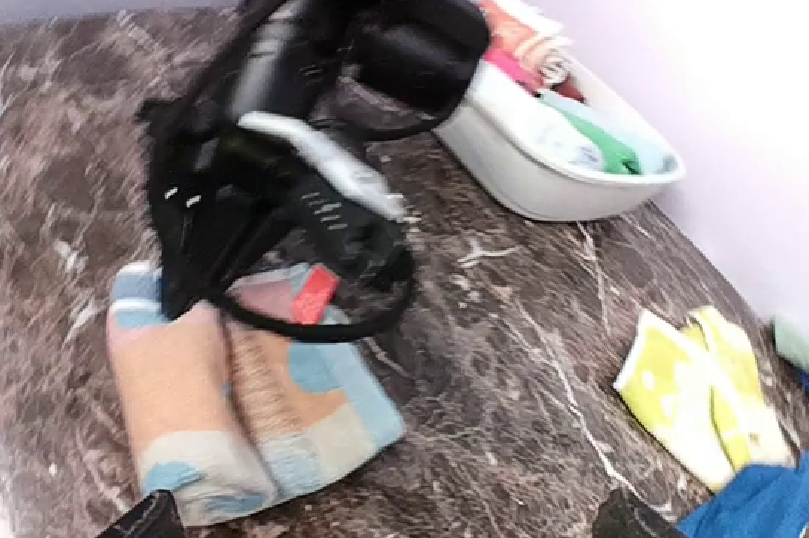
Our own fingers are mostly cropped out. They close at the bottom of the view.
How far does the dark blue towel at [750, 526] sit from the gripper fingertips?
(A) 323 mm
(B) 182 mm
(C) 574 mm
A

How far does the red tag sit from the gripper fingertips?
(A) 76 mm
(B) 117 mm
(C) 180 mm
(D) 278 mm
C

